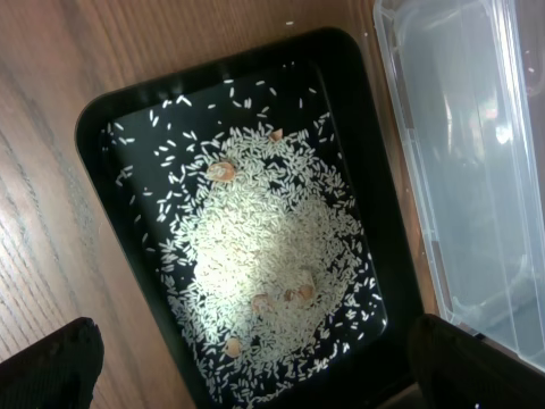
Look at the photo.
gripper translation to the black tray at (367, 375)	101 mm right, 204 mm down, 154 mm forward
